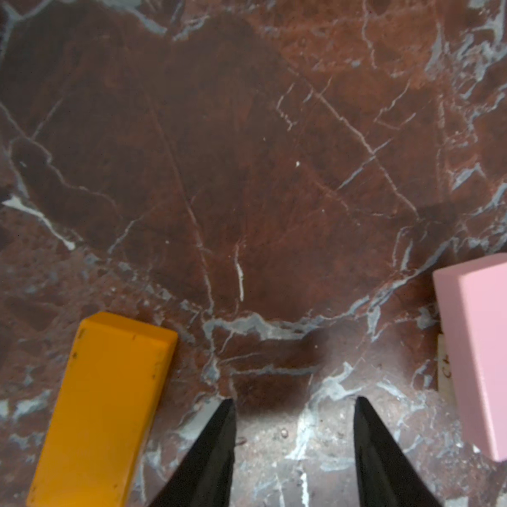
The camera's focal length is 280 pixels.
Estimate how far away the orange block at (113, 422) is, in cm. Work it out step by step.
Physical size ≈ 3.0 cm
Opposite edges: (55, 405), (147, 433)
Apparent size = sqrt((147 - 55)^2 + (433 - 405)^2) = 96 px
Distance = focal length * physical size / apparent size = 280 * 3.0 / 96 = 8.8 cm
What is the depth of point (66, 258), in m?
0.102
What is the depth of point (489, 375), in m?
0.096
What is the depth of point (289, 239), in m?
0.112
